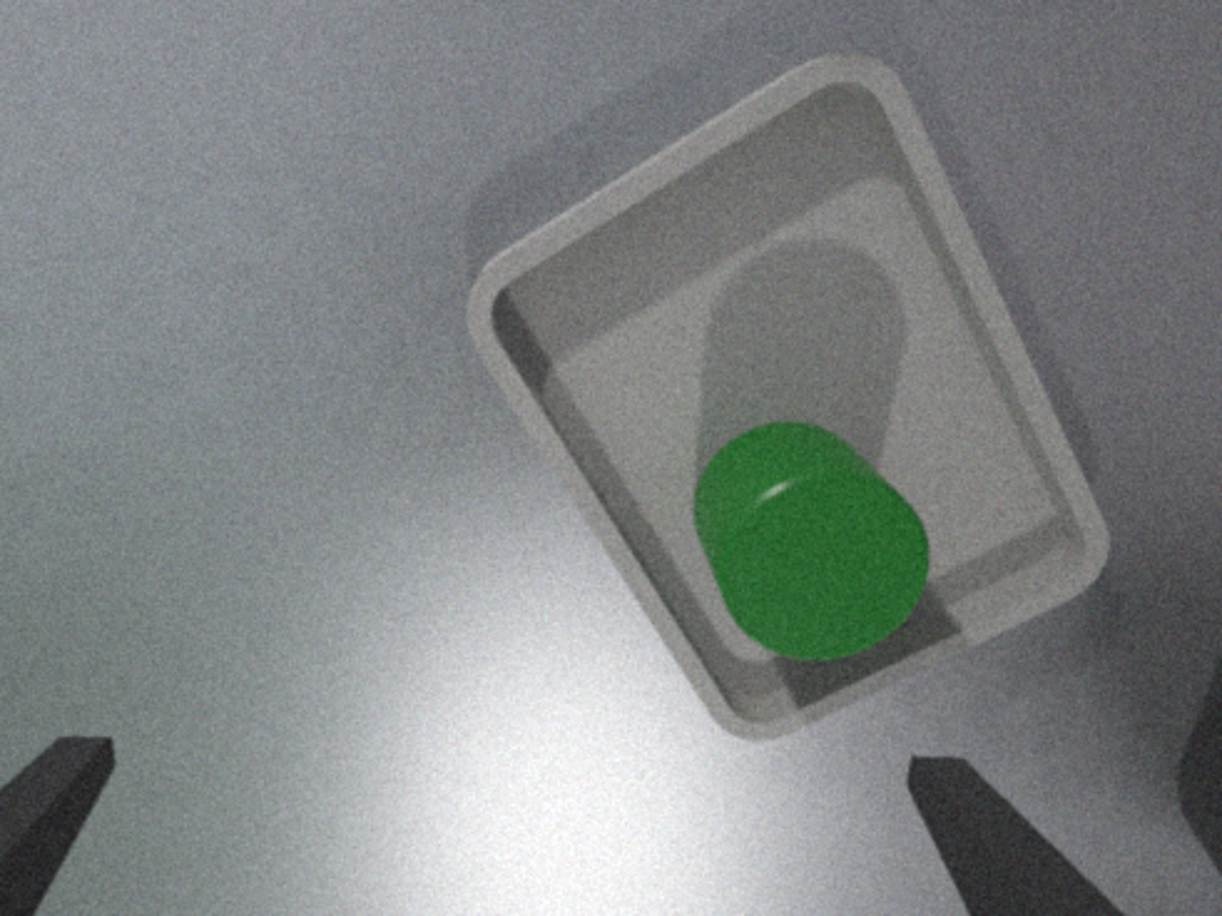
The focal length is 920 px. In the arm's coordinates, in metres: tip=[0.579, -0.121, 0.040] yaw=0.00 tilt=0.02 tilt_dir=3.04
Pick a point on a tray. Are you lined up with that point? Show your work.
Tray: pixel (800, 327)
Where the gripper would land: (523, 508)
Offset right in the picture ≈ 0.056 m
Offset up in the picture ≈ 0.043 m
Picture right, in the arm's axes = (cos(yaw), sin(yaw)) = (cos(0.00), sin(0.00)) = (1.000, 0.000)
Picture up, in the arm's axes = (-sin(yaw), cos(yaw)) = (0.000, 1.000)
Move = offset right × picture right + offset up × picture up = 0.056 × (1.000, 0.000) + 0.043 × (0.000, 1.000) = (0.056, 0.043) m
Goal = tip + move = (0.579, -0.121) + (0.056, 0.043) = (0.635, -0.078) m
Length of the move = √(0.056² + 0.043²) = 0.071 m
Lined up (within 0.02 m)? 0.071 ≥ 0.02, so no
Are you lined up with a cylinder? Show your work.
Cylinder: pixel (807, 541)
Where the gripper would land: (523, 508)
Offset right in the picture ≈ 0.053 m
Offset up in the picture ≈ 0.010 m (measured parallel to the ground, though from here the point appears below the landing spot)
Picture right, in the arm's axes = (cos(yaw), sin(yaw)) = (cos(0.00), sin(0.00)) = (1.000, 0.000)
Picture up, in the arm's axes = (-sin(yaw), cos(yaw)) = (0.000, 1.000)
Move = offset right × picture right + offset up × picture up = 0.053 × (1.000, 0.000) + 0.010 × (0.000, 1.000) = (0.053, 0.010) m
Goal = tip + move = (0.579, -0.121) + (0.053, 0.010) = (0.632, -0.111) m
Length of the move = √(0.053² + 0.010²) = 0.054 m
Lined up (within 0.02 m)? 0.054 ≥ 0.02, so no
